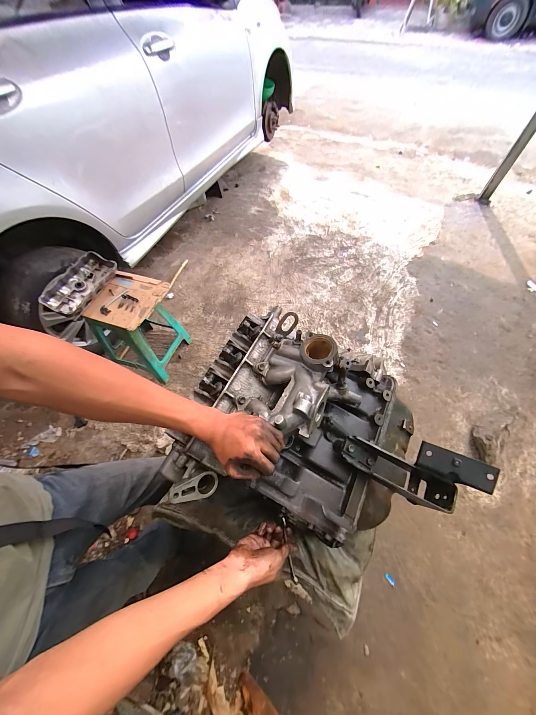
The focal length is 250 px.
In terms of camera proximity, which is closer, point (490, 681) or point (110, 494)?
point (110, 494)

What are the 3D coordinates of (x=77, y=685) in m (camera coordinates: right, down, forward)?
(-0.188, 0.322, 0.246)

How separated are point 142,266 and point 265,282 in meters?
0.93

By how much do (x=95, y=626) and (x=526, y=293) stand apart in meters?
2.35

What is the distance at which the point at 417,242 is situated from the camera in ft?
6.15

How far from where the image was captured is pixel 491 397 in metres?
1.23

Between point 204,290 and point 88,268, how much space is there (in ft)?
2.32

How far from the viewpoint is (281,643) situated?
849mm

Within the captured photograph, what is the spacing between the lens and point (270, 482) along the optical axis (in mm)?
445

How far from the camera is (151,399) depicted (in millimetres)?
321

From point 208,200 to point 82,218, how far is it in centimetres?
145.0

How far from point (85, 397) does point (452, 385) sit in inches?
58.96

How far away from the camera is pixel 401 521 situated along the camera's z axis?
0.97 metres

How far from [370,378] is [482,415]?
1.03 meters

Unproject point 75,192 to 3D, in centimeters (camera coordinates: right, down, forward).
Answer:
(-82.6, -70.8, 107.5)

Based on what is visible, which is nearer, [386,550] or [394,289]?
[386,550]

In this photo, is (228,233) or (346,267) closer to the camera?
(346,267)

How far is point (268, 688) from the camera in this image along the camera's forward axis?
0.80m

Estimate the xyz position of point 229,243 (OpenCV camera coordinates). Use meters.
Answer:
(-0.303, -0.899, 1.976)

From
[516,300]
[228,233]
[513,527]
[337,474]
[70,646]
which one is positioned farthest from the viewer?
[228,233]

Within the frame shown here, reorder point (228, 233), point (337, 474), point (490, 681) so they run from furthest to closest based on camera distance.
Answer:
point (228, 233) → point (490, 681) → point (337, 474)

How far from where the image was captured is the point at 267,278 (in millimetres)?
1750

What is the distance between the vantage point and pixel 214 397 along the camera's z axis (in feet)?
1.53
